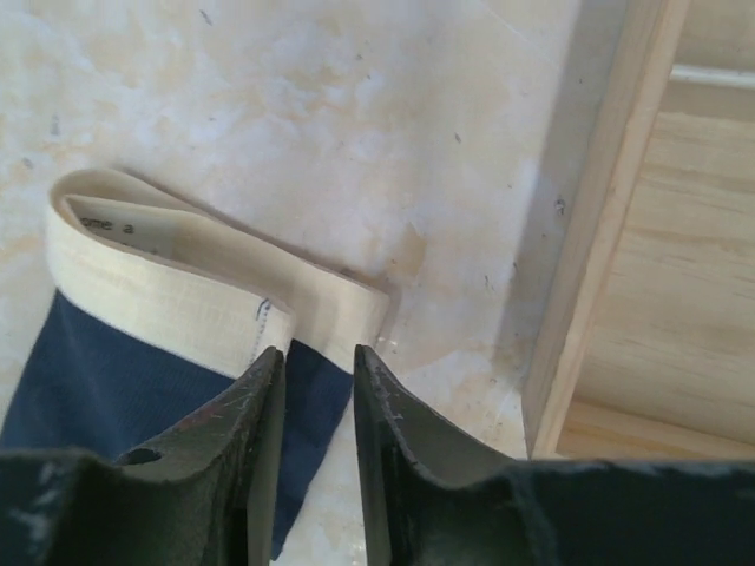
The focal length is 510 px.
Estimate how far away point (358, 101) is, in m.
0.196
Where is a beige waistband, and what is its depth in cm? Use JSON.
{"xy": [184, 282], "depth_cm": 19.6}
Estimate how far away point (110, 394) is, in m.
0.223
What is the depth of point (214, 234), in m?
0.215
